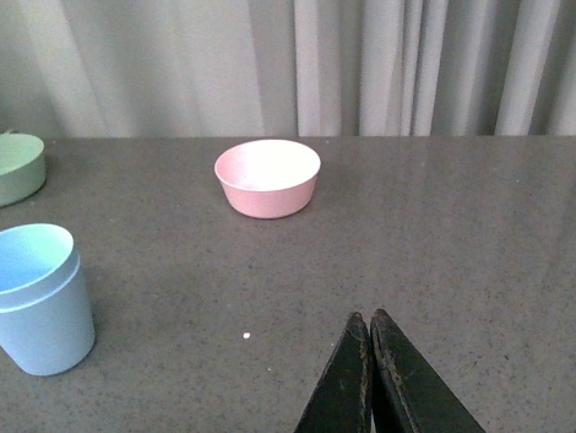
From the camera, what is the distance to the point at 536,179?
591 mm

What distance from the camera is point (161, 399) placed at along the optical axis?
1.174 feet

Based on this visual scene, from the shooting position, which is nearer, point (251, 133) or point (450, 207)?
point (450, 207)

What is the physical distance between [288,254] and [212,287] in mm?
82

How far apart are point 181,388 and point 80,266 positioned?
0.117m

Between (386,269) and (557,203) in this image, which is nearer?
(386,269)

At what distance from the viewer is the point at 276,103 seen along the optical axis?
2.289 feet

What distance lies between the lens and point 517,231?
504 mm

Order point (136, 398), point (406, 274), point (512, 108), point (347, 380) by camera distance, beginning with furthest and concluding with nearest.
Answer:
1. point (512, 108)
2. point (406, 274)
3. point (136, 398)
4. point (347, 380)

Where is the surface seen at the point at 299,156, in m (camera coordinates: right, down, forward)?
(0.015, -0.073, 0.596)

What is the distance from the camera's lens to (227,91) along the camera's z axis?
0.695 m

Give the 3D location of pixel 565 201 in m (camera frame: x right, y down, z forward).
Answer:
(0.325, -0.017, 0.545)

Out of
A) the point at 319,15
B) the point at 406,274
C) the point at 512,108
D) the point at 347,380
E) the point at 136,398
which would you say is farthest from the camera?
the point at 512,108

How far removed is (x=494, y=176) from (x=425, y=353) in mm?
319

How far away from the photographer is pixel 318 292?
1.444 feet

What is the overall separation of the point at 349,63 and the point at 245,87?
148 millimetres

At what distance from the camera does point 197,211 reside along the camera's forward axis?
563 mm

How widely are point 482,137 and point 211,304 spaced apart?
482 mm

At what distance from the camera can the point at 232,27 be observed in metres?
0.633

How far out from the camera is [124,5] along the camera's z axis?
649mm

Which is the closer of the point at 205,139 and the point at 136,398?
the point at 136,398

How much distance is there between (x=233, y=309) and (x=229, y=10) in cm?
39.1

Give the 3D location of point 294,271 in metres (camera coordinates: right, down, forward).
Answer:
(0.007, 0.052, 0.467)
